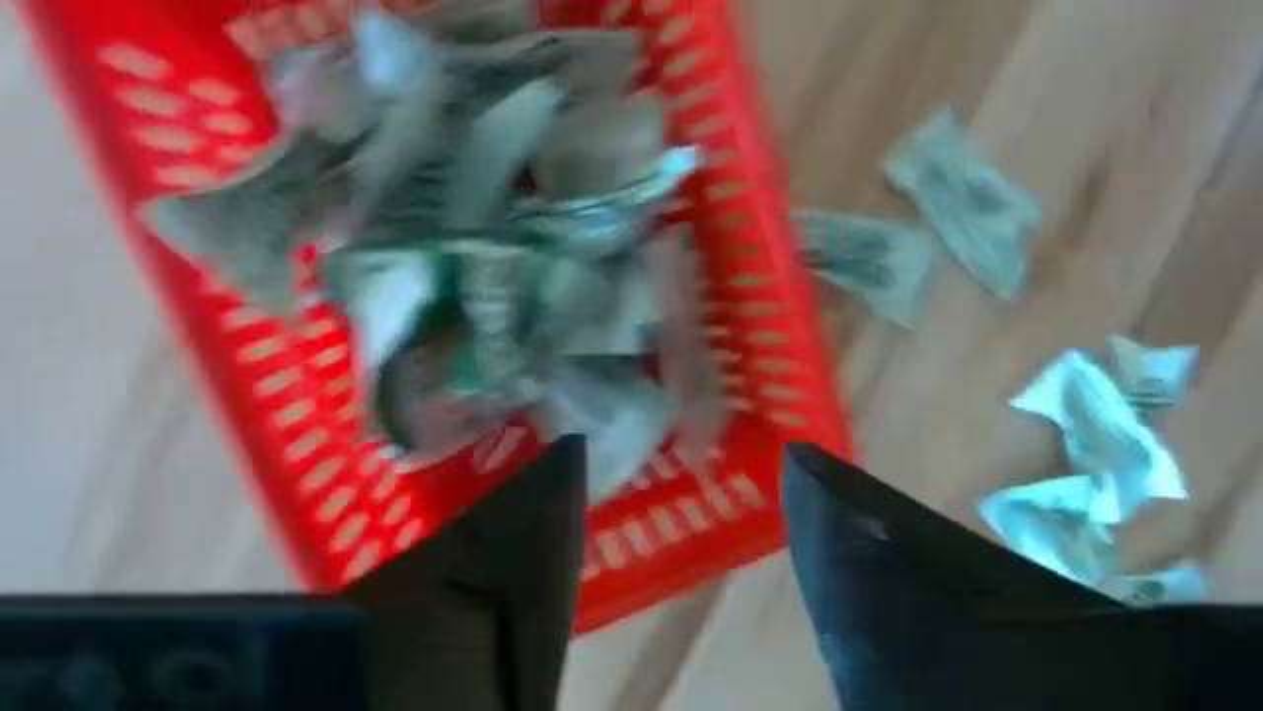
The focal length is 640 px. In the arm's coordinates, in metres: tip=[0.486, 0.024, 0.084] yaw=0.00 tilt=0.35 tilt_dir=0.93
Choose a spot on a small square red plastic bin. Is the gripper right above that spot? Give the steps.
Small square red plastic bin: pixel (150, 58)
Spot straight below the gripper: (632, 423)
Offset right in the picture ~ -0.096 m
Offset up in the picture ~ 0.076 m
Picture right, in the arm's axes = (cos(yaw), sin(yaw)) = (cos(0.00), sin(0.00)) = (1.000, 0.000)
Picture up, in the arm's axes = (-sin(yaw), cos(yaw)) = (0.000, 1.000)
Move = offset right * picture right + offset up * picture up = -0.096 * (1.000, 0.000) + 0.076 * (0.000, 1.000) = (-0.096, 0.076) m
Target = tip + move = (0.486, 0.024) + (-0.096, 0.076) = (0.390, 0.100) m
Length of the move = sqrt((-0.096)**2 + 0.076**2) = 0.122 m
Lined up (within 0.02 m)? 0.122 >= 0.02, so no
